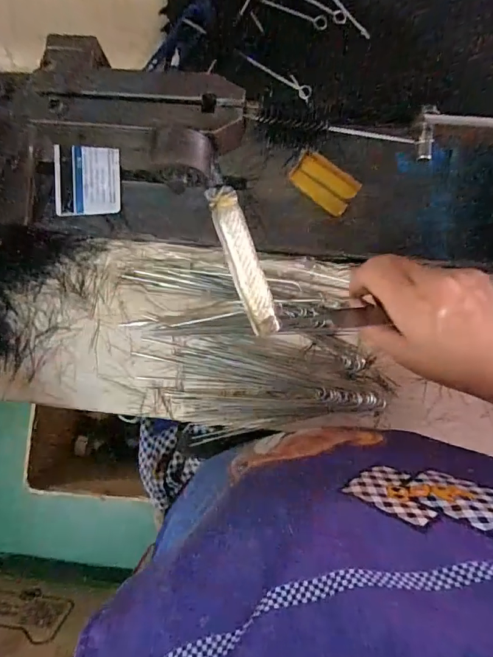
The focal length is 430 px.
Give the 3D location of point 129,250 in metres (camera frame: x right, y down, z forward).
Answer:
(-0.107, -0.072, 0.395)

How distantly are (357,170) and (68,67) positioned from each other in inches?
8.72

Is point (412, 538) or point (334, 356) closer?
point (412, 538)

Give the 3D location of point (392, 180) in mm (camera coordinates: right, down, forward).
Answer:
(120, -121, 350)

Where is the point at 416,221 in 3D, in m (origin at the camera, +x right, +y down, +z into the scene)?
(0.140, -0.089, 0.353)

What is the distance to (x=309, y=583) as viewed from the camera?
0.574 feet

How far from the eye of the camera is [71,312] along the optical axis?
400 mm

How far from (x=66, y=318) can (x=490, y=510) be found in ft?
1.178

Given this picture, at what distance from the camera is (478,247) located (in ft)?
1.103

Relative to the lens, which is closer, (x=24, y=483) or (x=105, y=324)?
(x=105, y=324)

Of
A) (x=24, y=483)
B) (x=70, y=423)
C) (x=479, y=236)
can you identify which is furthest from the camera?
(x=70, y=423)

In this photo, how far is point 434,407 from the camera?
15.10 inches

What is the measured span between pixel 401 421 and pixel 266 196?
22.9 cm

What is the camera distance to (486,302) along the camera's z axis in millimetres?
281

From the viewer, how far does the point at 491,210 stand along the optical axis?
1.077 feet

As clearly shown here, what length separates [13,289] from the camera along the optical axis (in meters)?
0.399

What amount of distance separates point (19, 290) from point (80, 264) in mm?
63

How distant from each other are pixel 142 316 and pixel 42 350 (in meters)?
0.101

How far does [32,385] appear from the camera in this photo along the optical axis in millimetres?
402

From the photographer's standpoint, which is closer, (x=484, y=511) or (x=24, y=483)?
(x=484, y=511)

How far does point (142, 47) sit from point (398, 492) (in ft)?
1.354

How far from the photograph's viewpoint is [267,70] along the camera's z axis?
1.183 ft

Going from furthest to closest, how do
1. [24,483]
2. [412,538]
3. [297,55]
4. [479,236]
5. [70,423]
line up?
[70,423] > [24,483] > [297,55] > [479,236] > [412,538]
